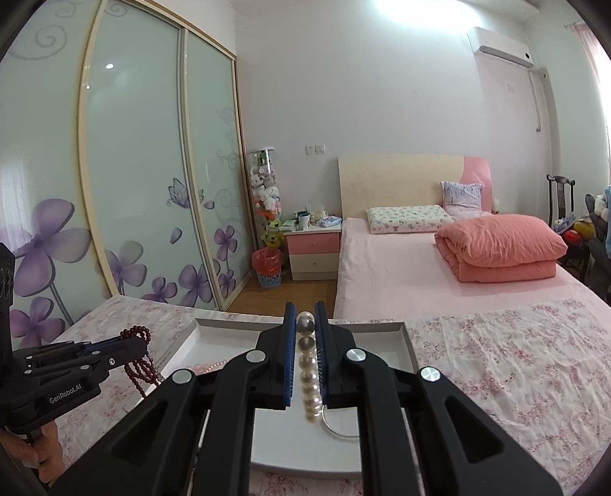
distance from camera to the spot at x=194, y=348? Reply in plain English.
Answer:
The camera is separated from the spot at x=194, y=348 by 33 cm.
Say whether the spot at x=378, y=141 is located less than 80 cm from the camera that shot this.
Answer:
No
For the spot at x=315, y=188 and the spot at x=157, y=100, how much farther from the camera is the first? Reply in plain English.
Answer:
The spot at x=315, y=188 sits deeper in the scene than the spot at x=157, y=100, by 114 cm.
Report the depth value at the spot at x=251, y=157. Reply in plain English.
Answer:
The range from the camera to the spot at x=251, y=157 is 205 cm.
What is the distance between the camera and the spot at x=176, y=351? Reply in plain English.
Answer:
The spot at x=176, y=351 has a depth from the camera of 30 cm.
